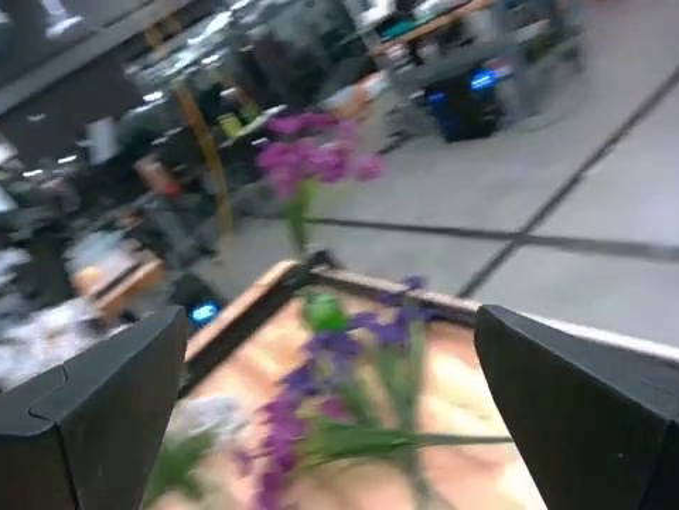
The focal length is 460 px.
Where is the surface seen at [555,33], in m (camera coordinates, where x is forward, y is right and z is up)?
(3.328, 1.505, 1.556)

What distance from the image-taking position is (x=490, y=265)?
83.87 inches

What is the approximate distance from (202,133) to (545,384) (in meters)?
4.864

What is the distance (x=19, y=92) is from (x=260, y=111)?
2.319 metres

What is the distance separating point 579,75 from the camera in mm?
3360

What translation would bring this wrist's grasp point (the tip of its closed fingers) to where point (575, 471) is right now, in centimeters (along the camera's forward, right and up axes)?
(-2.9, 3.9, -1.9)

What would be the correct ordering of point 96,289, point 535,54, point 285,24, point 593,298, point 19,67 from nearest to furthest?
point 593,298 → point 96,289 → point 535,54 → point 19,67 → point 285,24

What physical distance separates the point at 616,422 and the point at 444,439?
1.367 feet

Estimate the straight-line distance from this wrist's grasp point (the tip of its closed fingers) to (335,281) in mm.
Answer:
712

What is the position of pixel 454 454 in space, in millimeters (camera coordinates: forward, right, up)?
(438, 106, -185)

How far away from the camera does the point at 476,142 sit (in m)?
3.370

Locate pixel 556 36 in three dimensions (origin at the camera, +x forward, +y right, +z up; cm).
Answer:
(332.9, 151.4, 153.6)

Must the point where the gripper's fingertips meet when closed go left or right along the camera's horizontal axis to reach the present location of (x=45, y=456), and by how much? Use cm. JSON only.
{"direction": "left", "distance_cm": 3.5}

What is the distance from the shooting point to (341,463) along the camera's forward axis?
49.2 centimetres

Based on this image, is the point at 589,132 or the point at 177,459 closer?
the point at 177,459

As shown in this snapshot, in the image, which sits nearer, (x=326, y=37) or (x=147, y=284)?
(x=147, y=284)

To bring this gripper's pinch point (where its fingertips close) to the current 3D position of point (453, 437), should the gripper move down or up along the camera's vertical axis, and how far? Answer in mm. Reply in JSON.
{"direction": "down", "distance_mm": 157}

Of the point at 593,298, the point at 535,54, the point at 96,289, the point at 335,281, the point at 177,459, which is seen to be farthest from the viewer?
the point at 535,54

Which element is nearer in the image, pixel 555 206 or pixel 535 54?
pixel 555 206

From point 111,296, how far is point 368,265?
1430 mm

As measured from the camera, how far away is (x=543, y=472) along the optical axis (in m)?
0.089

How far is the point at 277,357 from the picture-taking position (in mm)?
736

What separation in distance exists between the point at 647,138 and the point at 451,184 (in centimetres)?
102.6

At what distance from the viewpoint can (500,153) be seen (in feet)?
9.916

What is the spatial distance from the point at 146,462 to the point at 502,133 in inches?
137.02

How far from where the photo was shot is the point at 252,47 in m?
4.815

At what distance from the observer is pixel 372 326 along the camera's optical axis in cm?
60.4
